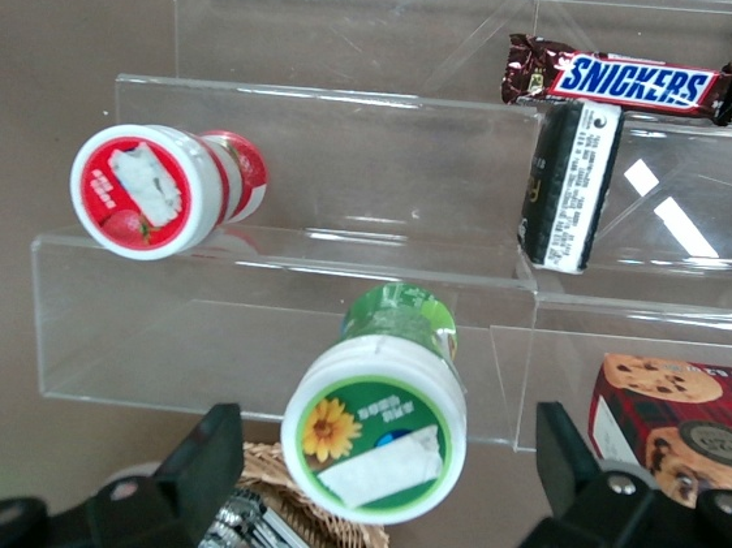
Input: With respect to the gripper, is the cookie box near column 710, row 430 located on the left or on the right?
Output: right
Input: Using the camera on my hand, how far up or down is the cookie box near column 710, row 430 from where I point (centimetres)?
Output: 1.4 down
Input: How far ahead, along the approach direction, is the cookie box near column 710, row 430 from the gripper fingers (centimetres)? Digits only.
Output: 1.3
